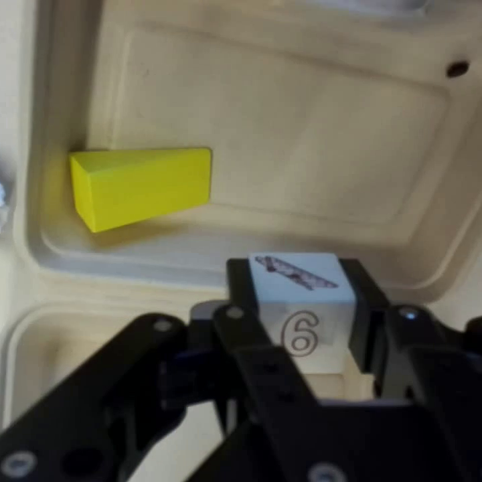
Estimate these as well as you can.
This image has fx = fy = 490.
> Please estimate how far the beige tray seen at 375,149 lies from the yellow block seen at 134,185.
approx 0.12 meters
> Verify: width of the yellow block seen at 134,185 > 0.07 meters? Answer yes or no.
no
> I'm curious how long the yellow block seen at 134,185 is.
I'd guess 0.06 meters.
